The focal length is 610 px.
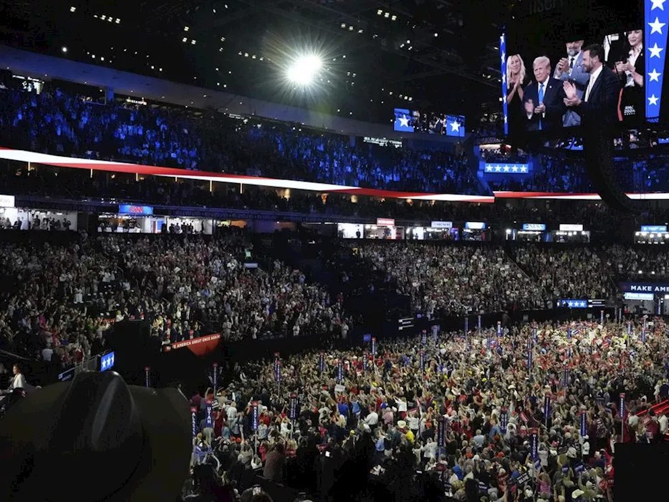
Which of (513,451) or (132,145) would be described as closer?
(513,451)

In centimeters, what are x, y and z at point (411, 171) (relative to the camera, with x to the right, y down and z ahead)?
(529, -539, 4146)

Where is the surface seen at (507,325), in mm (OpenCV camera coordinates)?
(10141, 4342, 35267)

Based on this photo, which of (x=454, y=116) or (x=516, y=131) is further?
(x=454, y=116)

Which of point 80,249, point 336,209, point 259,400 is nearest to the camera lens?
point 259,400

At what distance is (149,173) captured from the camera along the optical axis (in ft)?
98.8

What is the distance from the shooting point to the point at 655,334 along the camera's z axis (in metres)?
28.1

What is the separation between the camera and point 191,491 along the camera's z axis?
19.9ft

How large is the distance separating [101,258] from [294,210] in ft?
47.1

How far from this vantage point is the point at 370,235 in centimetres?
4505

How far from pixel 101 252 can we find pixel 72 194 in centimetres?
300

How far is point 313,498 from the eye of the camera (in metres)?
5.50

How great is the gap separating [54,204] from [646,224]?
4100cm

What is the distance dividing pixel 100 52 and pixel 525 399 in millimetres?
23023

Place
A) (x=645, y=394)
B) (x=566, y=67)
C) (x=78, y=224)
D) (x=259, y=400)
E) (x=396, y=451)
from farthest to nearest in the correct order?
(x=78, y=224), (x=645, y=394), (x=259, y=400), (x=566, y=67), (x=396, y=451)

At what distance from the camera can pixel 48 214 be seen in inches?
1139

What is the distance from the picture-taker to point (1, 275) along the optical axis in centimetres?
1921

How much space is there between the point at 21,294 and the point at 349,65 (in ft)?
64.4

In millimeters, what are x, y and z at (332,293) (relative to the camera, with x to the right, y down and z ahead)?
(-91, 2158, 31395)

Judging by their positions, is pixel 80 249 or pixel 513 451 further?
pixel 80 249

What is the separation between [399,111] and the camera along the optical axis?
131ft

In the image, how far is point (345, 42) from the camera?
28.0m

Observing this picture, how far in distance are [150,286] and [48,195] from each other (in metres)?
5.84
